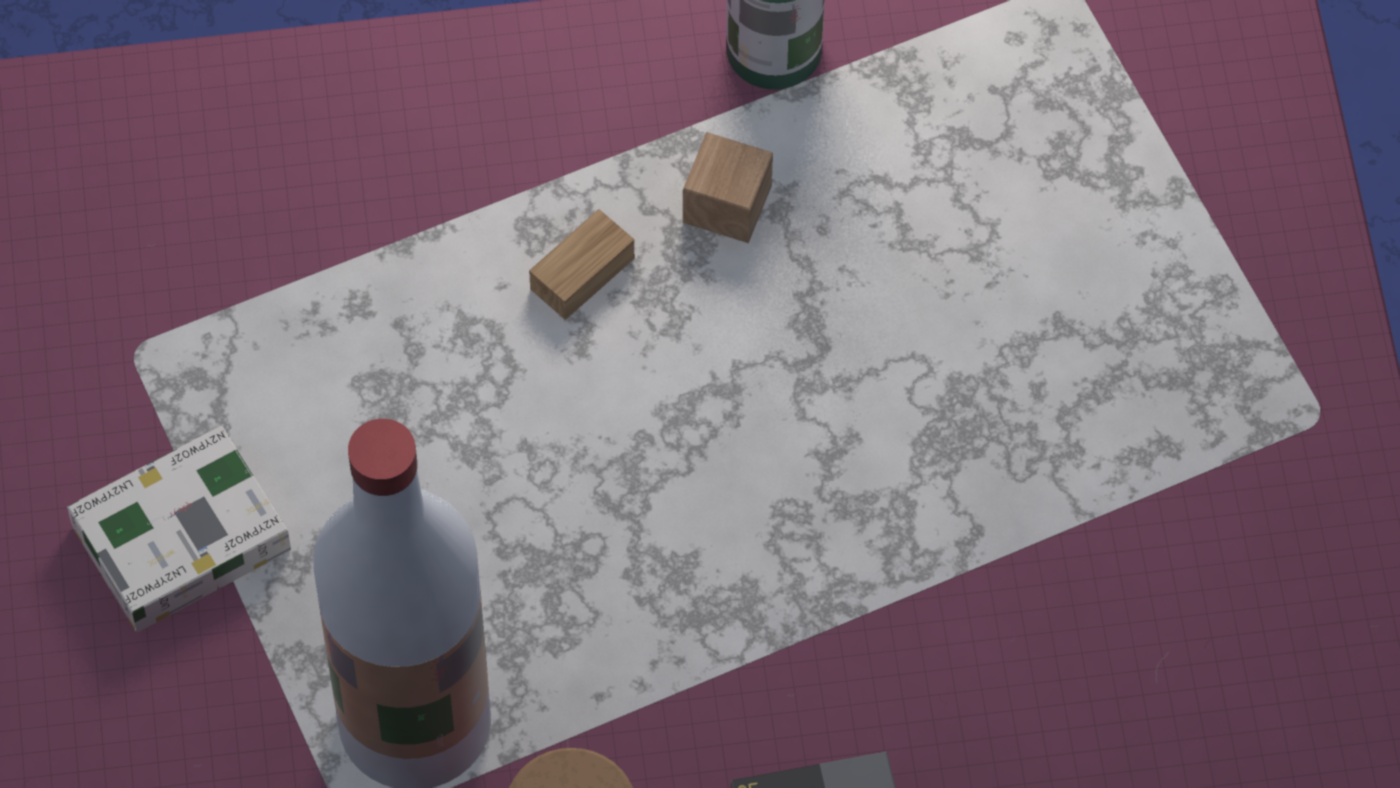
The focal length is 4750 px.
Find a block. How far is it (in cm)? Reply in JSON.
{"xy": [582, 264], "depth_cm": 245.4}
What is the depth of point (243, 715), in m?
2.361
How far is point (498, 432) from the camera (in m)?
2.433
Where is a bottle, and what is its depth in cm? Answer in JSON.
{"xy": [402, 619], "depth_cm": 217.1}
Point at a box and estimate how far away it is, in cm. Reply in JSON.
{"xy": [179, 528], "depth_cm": 238.0}
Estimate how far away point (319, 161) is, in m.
2.506
